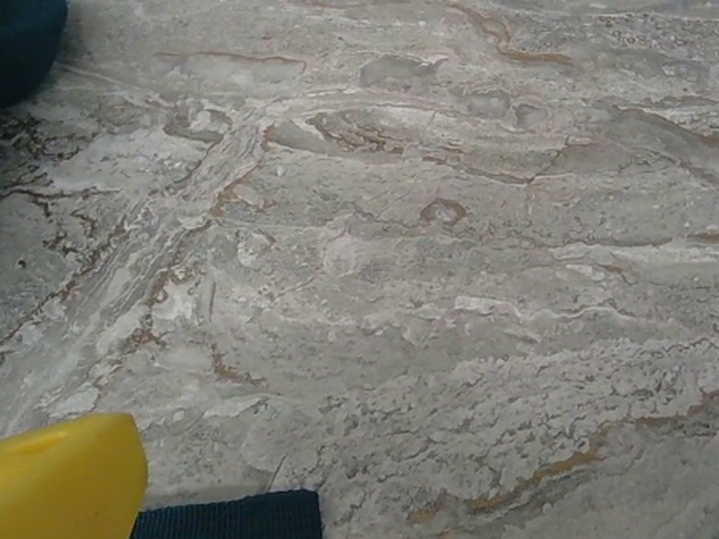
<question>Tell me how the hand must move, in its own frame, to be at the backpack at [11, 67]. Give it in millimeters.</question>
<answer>left: 164, then up: 17, then forward: 161</answer>
